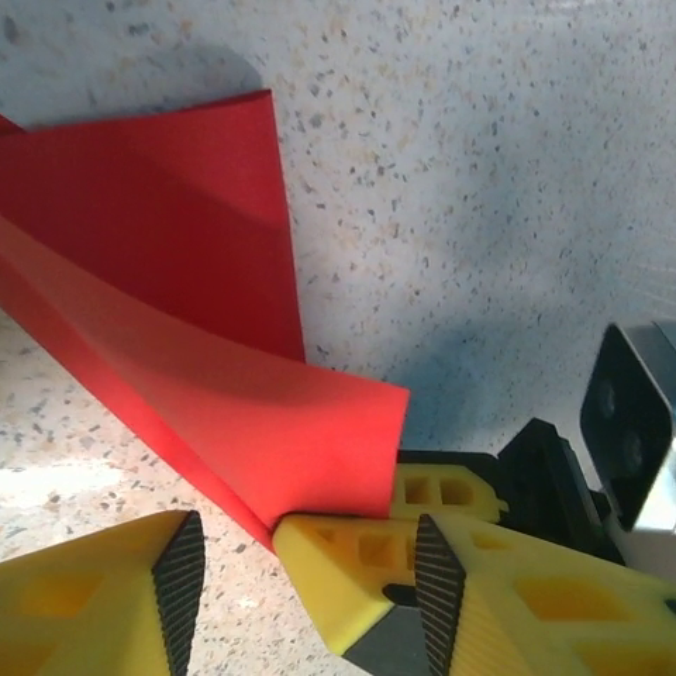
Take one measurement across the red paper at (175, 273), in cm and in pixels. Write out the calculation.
Real span: about 6.5 cm
Edge pixels: (77, 378), (278, 165)
Span in the image = sqrt((278 - 77)^2 + (378 - 165)^2) = 293 px
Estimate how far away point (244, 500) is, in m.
0.153
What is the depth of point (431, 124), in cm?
16.4
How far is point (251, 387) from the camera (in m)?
0.119
